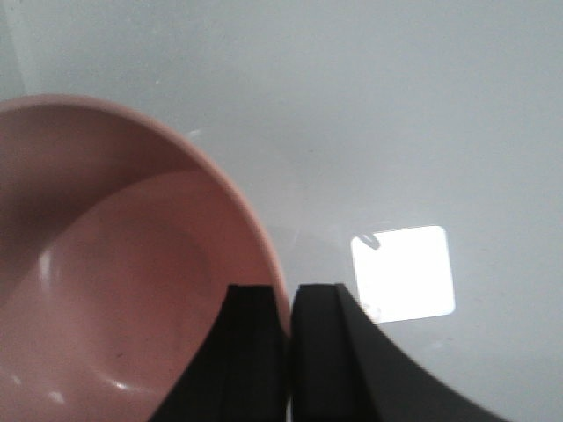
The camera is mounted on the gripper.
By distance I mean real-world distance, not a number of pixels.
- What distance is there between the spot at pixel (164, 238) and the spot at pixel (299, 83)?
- around 11.4 cm
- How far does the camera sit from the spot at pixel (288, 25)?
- around 23.4 cm
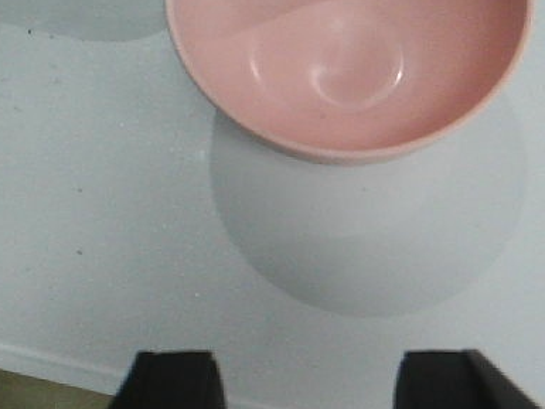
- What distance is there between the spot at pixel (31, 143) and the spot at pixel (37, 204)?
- around 2.8 cm
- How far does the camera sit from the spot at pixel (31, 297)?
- around 28.8 cm
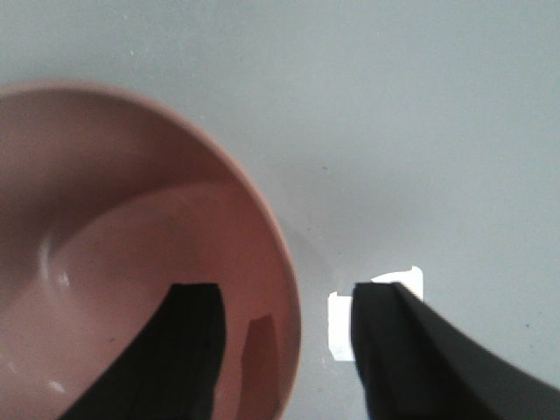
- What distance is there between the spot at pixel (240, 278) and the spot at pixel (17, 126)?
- around 10.3 cm
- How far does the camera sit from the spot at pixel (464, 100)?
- around 18.0 cm
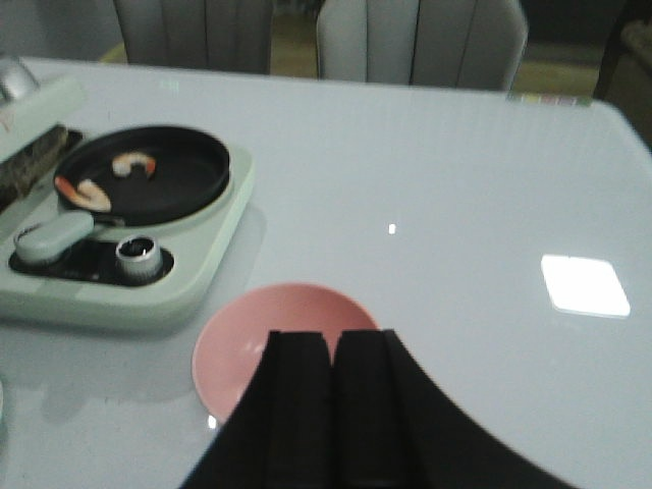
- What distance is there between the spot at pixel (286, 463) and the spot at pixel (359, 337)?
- around 4.0 cm
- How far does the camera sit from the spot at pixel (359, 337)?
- around 10.8 cm
